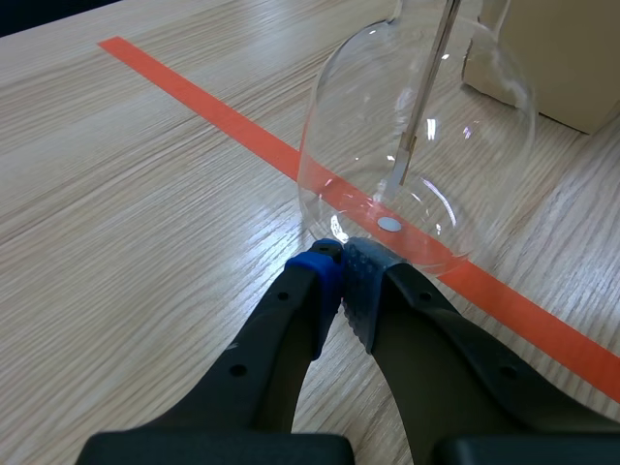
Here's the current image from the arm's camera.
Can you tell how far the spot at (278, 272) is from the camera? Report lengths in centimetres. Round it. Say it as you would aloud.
Eighteen centimetres.
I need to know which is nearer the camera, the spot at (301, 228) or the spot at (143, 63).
The spot at (301, 228).
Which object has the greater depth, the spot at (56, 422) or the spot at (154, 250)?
The spot at (154, 250).
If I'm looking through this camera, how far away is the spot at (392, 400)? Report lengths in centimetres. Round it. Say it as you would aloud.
Fifteen centimetres.
